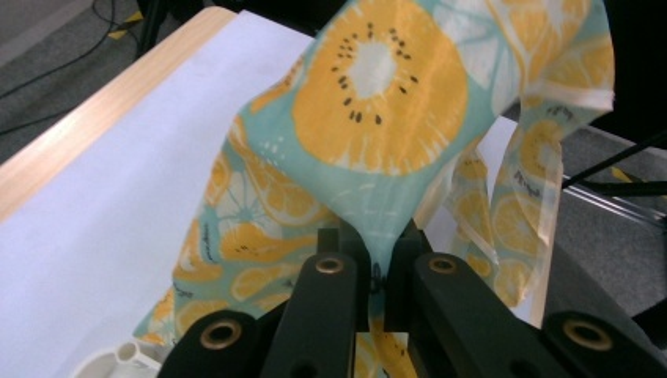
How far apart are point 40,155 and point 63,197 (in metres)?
0.073

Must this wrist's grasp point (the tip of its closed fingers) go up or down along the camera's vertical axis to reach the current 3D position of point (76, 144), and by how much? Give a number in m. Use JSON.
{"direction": "up", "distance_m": 0.059}

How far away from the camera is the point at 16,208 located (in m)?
0.335

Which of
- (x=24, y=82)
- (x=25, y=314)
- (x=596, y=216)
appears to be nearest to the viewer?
(x=25, y=314)

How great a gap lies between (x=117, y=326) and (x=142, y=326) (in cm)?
2.4

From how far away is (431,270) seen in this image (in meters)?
0.069

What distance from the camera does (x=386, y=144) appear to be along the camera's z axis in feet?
0.286

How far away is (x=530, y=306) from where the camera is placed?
0.351 m

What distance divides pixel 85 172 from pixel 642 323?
2.642 ft

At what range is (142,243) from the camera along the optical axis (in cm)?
33.3

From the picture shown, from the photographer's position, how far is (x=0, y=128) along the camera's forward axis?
3.568 feet

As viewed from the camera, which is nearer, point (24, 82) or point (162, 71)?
point (162, 71)

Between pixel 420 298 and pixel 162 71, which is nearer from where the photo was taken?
pixel 420 298

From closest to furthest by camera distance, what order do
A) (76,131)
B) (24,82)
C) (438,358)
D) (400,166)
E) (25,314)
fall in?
1. (438,358)
2. (400,166)
3. (25,314)
4. (76,131)
5. (24,82)

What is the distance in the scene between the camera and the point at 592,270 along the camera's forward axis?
3.903 feet

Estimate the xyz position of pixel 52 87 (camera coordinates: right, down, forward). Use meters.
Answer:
(-0.986, -0.358, 1.189)

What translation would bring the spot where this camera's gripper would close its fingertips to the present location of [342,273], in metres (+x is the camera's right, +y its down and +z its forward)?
(-0.008, 0.009, -0.045)

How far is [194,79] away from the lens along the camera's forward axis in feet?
1.458

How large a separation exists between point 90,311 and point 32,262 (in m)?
0.076

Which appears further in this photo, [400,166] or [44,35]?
[44,35]

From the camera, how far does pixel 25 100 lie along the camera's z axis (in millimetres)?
1150

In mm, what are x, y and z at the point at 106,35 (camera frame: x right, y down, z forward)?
(-897, -607, 1336)

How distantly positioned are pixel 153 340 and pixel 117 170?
18.9 cm

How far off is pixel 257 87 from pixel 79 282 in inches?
11.53

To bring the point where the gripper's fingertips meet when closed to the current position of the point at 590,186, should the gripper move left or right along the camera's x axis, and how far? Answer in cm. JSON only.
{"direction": "right", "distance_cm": 98.8}

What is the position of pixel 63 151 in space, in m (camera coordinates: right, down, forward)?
(-0.301, -0.042, 0.377)

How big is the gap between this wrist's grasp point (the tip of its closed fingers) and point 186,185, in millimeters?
307
